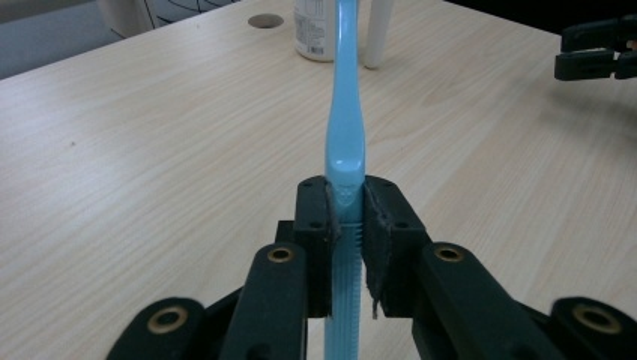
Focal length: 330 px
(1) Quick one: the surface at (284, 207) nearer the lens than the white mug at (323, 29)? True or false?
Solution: true
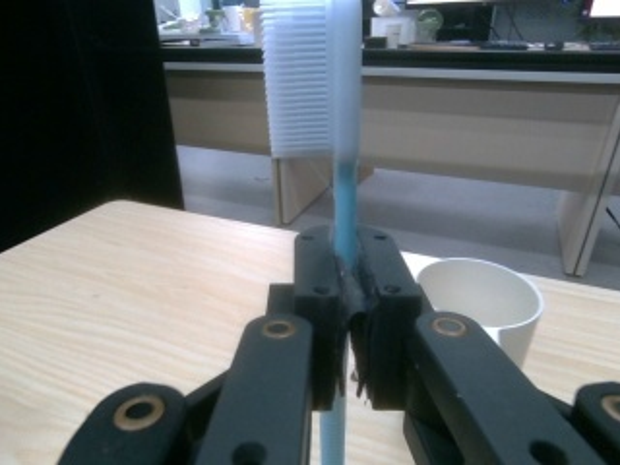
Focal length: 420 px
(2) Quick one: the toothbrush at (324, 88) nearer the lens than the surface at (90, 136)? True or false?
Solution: true
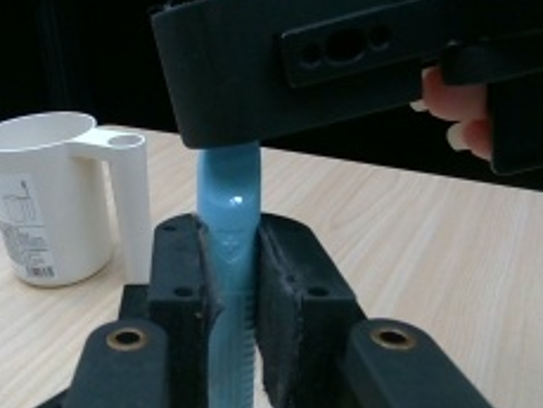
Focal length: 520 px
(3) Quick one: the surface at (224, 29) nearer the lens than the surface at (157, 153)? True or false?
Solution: true
